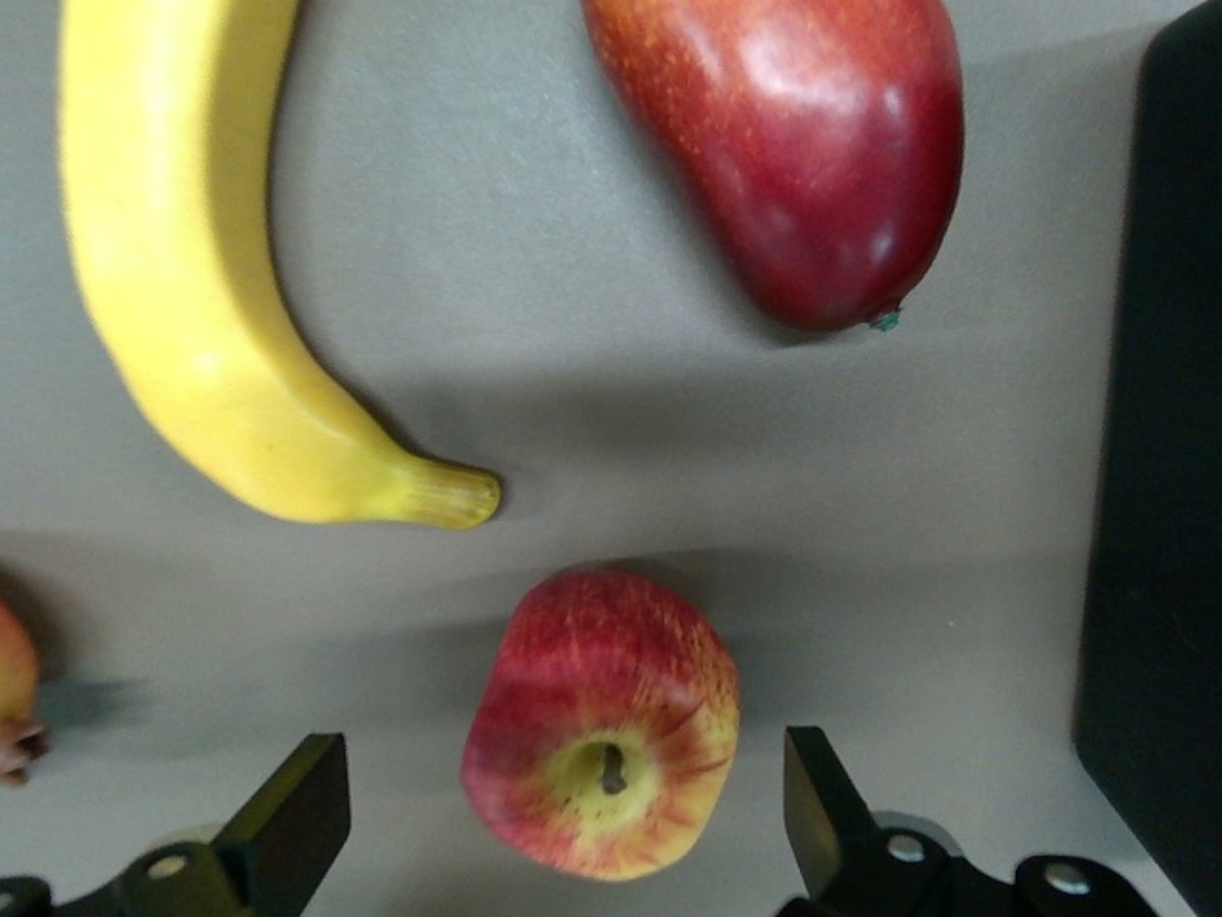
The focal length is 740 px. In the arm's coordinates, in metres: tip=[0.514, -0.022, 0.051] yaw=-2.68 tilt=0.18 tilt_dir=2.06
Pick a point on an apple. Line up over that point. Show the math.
Apple: at (604, 730)
Where the gripper would land: (570, 742)
Offset right in the image ≈ 0.007 m
Offset up in the image ≈ 0.003 m
Image right, in the arm's axes = (cos(yaw), sin(yaw)) = (cos(-2.68), sin(-2.68)) = (-0.895, -0.445)
Image up, in the arm's axes = (-sin(yaw), cos(yaw)) = (0.445, -0.895)
Move = offset right × image right + offset up × image up = 0.007 × (-0.895, -0.445) + 0.003 × (0.445, -0.895) = (-0.005, -0.006) m
New position = tip + move = (0.514, -0.022) + (-0.005, -0.006) = (0.509, -0.028) m
Length of the move = √((-0.005)² + (-0.006)²) = 0.008 m
Already lined up (within 0.02 m)? 0.008 < 0.02, so yes
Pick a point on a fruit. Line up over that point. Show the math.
Fruit: at (808, 115)
Where the gripper would land: (570, 742)
Offset right in the image ≈ 0.048 m
Offset up in the image ≈ 0.130 m
Image right, in the arm's axes = (cos(yaw), sin(yaw)) = (cos(-2.68), sin(-2.68)) = (-0.895, -0.445)
Image up, in the arm's axes = (-sin(yaw), cos(yaw)) = (0.445, -0.895)
Move = offset right × image right + offset up × image up = 0.048 × (-0.895, -0.445) + 0.130 × (0.445, -0.895) = (0.015, -0.138) m
New position = tip + move = (0.514, -0.022) + (0.015, -0.138) = (0.529, -0.160) m
Length of the move = √(0.015² + (-0.138)²) = 0.139 m
Already lined up (within 0.02 m)? 0.139 ≥ 0.02, so no
